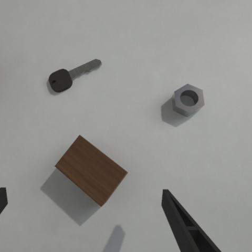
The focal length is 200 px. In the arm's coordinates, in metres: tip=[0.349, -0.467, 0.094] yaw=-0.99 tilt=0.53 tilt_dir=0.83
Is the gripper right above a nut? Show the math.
Nut: at (191, 93)
Spot straight below the gripper: (90, 194)
Offset right in the picture ≈ 0.070 m
Offset up in the picture ≈ 0.070 m
Picture right, in the arm's axes = (cos(yaw), sin(yaw)) = (cos(-0.99), sin(-0.99)) = (0.549, -0.836)
Picture up, in the arm's axes = (-sin(yaw), cos(yaw)) = (0.836, 0.549)
Move = offset right · picture right + offset up · picture up = 0.070 · (0.549, -0.836) + 0.070 · (0.836, 0.549) = (0.097, -0.020) m
Goal = tip + move = (0.349, -0.467) + (0.097, -0.020) = (0.446, -0.487) m
Distance to move = √(0.097² + (-0.020)²) = 0.099 m
Lined up (within 0.02 m)? 0.099 ≥ 0.02, so no
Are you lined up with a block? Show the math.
Block: at (91, 170)
Spot straight below the gripper: (90, 194)
Offset right in the picture ≈ 0.000 m
Offset up in the picture ≈ 0.014 m
Picture right, in the arm's axes = (cos(yaw), sin(yaw)) = (cos(-0.99), sin(-0.99)) = (0.549, -0.836)
Picture up, in the arm's axes = (-sin(yaw), cos(yaw)) = (0.836, 0.549)
Move = offset right · picture right + offset up · picture up = 0.000 · (0.549, -0.836) + 0.014 · (0.836, 0.549) = (0.012, 0.008) m
Goal = tip + move = (0.349, -0.467) + (0.012, 0.008) = (0.361, -0.459) m
Distance to move = √(0.012² + 0.008²) = 0.014 m
Lined up (within 0.02 m)? 0.014 < 0.02, so yes
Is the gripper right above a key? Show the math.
Key: at (69, 76)
Spot straight below the gripper: (90, 194)
Offset right in the picture ≈ -0.024 m
Offset up in the picture ≈ 0.091 m
Picture right, in the arm's axes = (cos(yaw), sin(yaw)) = (cos(-0.99), sin(-0.99)) = (0.549, -0.836)
Picture up, in the arm's axes = (-sin(yaw), cos(yaw)) = (0.836, 0.549)
Move = offset right · picture right + offset up · picture up = -0.024 · (0.549, -0.836) + 0.091 · (0.836, 0.549) = (0.063, 0.070) m
Goal = tip + move = (0.349, -0.467) + (0.063, 0.070) = (0.412, -0.397) m
Distance to move = √(0.063² + 0.070²) = 0.094 m
Lined up (within 0.02 m)? 0.094 ≥ 0.02, so no
